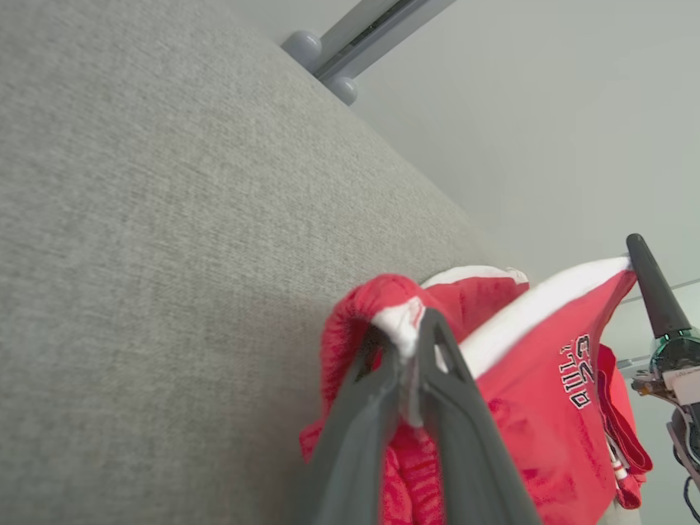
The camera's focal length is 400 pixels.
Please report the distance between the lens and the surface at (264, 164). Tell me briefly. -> Depth: 7.3 in.
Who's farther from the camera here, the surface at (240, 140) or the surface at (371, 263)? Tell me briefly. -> Farther: the surface at (371, 263)
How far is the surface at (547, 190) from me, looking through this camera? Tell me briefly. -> 28.8 in.
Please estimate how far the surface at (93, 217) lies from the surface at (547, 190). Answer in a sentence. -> They're about 30.1 in apart.
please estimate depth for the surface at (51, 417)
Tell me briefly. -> Somewhere near 3.6 in.
